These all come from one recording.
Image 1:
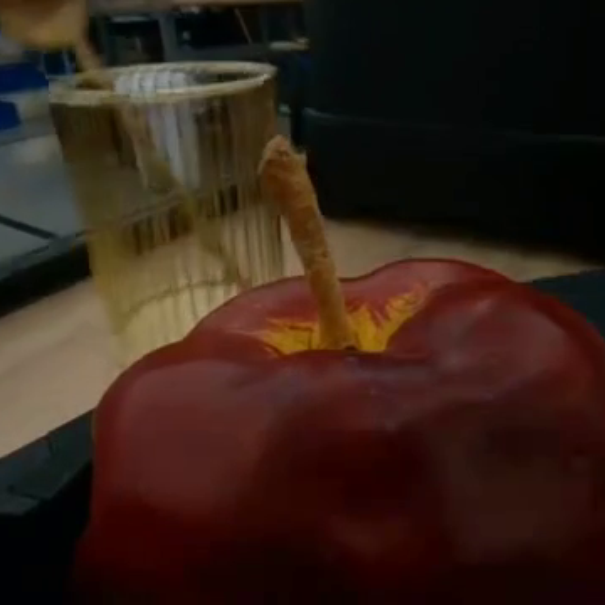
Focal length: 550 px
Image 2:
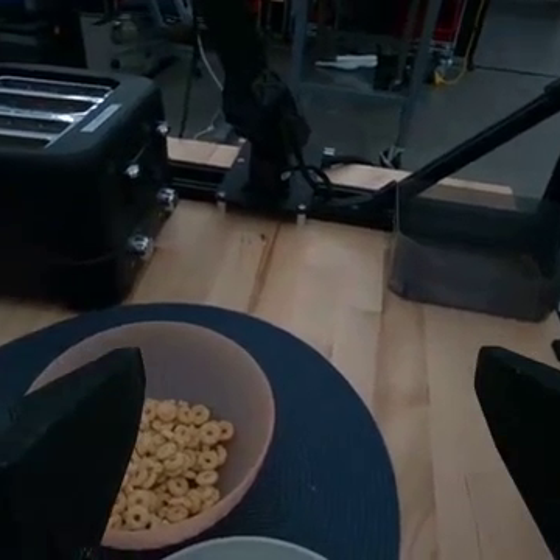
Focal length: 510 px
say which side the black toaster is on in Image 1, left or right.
Right
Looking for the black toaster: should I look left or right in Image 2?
Left
